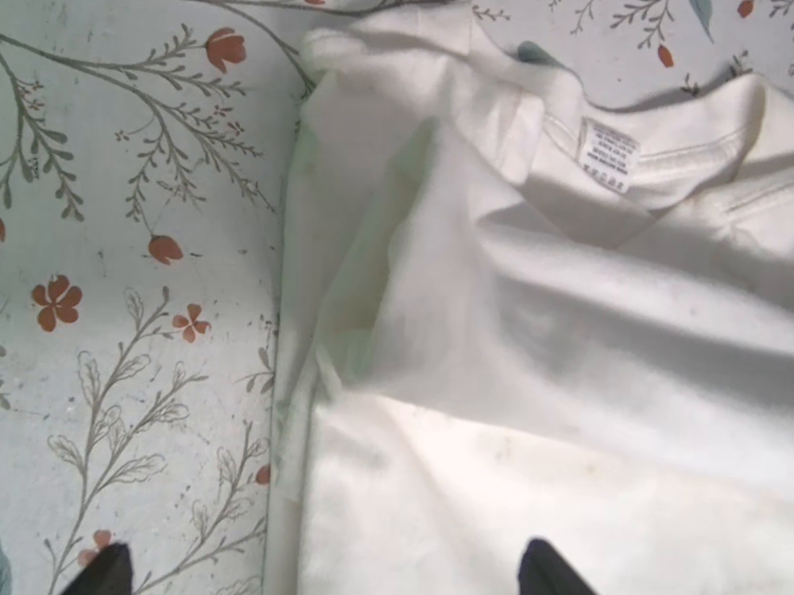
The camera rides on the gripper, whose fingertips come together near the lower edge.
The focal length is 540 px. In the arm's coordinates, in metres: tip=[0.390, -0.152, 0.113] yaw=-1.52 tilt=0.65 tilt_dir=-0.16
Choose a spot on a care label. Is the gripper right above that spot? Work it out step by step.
Care label: pixel (609, 148)
Spot straight below the gripper: (273, 470)
Gap right in the picture ≈ 0.137 m
Gap up in the picture ≈ 0.115 m
Picture right, in the arm's axes = (cos(yaw), sin(yaw)) = (cos(-1.52), sin(-1.52)) = (0.051, -0.999)
Picture up, in the arm's axes = (-sin(yaw), cos(yaw)) = (0.999, 0.051)
Move = gap right · picture right + gap up · picture up = 0.137 · (0.051, -0.999) + 0.115 · (0.999, 0.051) = (0.122, -0.131) m
Goal = tip + move = (0.390, -0.152) + (0.122, -0.131) = (0.512, -0.283) m
Distance to move = √(0.122² + (-0.131)²) = 0.179 m
Lined up (within 0.02 m)? 0.179 ≥ 0.02, so no
